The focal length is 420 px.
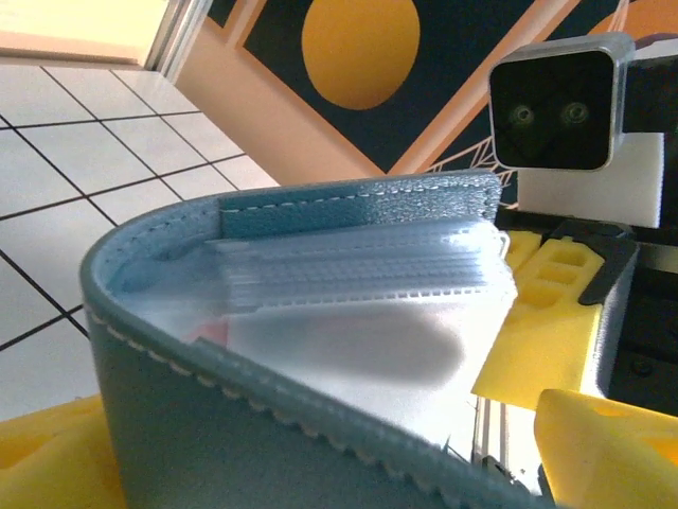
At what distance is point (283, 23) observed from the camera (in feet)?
2.081

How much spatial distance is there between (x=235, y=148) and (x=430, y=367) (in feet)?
2.030

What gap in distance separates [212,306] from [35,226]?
355 millimetres

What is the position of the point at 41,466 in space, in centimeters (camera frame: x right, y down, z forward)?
(-4.4, 3.1, 6.2)

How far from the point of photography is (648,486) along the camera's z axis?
2.43 inches

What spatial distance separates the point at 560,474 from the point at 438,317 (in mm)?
40

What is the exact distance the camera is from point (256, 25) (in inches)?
25.48

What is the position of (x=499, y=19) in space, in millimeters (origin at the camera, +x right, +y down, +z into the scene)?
(213, -310, 544)

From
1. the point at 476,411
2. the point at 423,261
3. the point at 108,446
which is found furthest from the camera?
the point at 476,411

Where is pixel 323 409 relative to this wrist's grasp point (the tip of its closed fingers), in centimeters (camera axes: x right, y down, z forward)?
(-0.3, -1.6, -4.3)

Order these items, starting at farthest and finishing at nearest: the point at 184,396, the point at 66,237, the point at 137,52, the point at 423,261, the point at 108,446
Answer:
1. the point at 137,52
2. the point at 66,237
3. the point at 423,261
4. the point at 108,446
5. the point at 184,396

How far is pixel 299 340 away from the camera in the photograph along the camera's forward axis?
0.086 meters

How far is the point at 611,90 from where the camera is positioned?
0.445 ft

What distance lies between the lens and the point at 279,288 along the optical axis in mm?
90

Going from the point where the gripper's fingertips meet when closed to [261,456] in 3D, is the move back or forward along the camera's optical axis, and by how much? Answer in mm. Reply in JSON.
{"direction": "back", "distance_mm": 39}

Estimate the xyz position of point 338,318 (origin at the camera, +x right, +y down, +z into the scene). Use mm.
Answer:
(0, 13, 89)

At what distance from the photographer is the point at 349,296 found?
9.1 cm

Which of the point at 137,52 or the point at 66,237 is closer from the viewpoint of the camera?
the point at 66,237

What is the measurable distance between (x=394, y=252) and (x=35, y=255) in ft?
1.143

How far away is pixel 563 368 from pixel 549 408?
0.026 meters

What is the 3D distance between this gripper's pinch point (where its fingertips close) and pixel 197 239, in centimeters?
5.1

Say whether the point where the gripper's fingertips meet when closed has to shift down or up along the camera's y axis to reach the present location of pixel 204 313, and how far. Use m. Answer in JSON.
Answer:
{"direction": "up", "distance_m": 0.023}

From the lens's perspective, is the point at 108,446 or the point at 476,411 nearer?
the point at 108,446

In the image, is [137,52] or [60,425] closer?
[60,425]

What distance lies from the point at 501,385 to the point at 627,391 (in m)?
0.073

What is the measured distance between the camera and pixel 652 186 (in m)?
0.147

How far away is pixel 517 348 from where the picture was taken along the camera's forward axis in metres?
0.109
